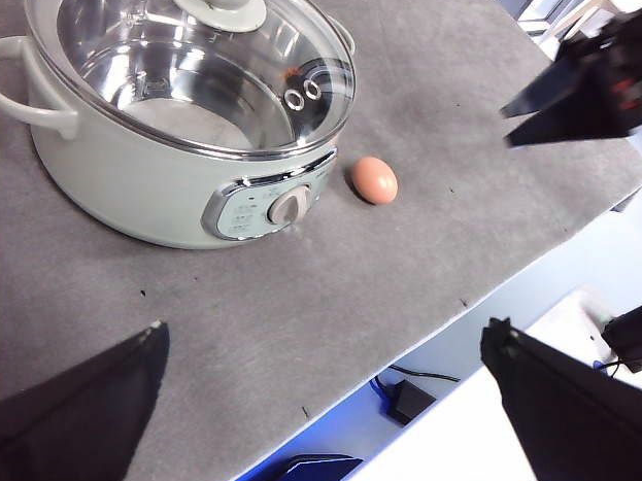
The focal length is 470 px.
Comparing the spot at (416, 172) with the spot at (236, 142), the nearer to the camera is the spot at (236, 142).
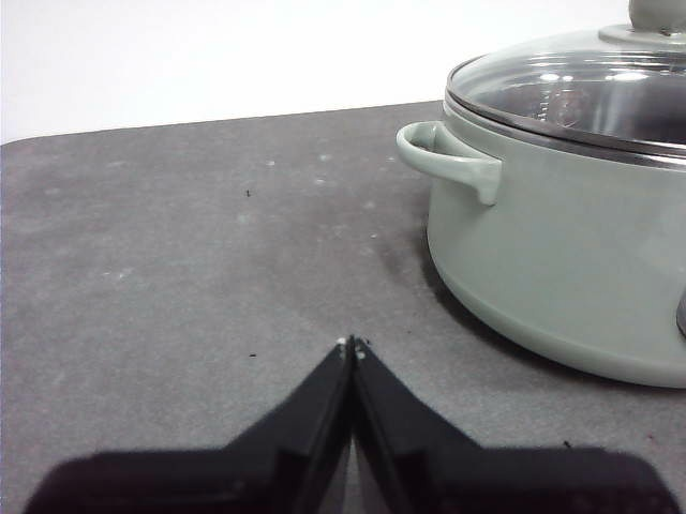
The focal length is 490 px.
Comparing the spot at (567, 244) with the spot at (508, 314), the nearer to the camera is the spot at (567, 244).
